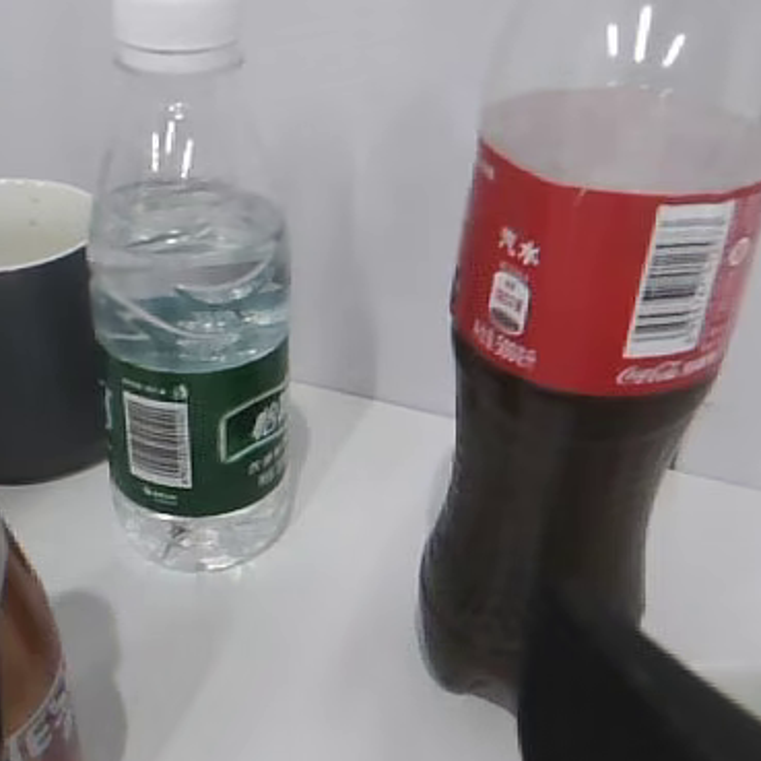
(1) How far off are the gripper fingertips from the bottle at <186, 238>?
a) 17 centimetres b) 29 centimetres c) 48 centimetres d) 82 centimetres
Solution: a
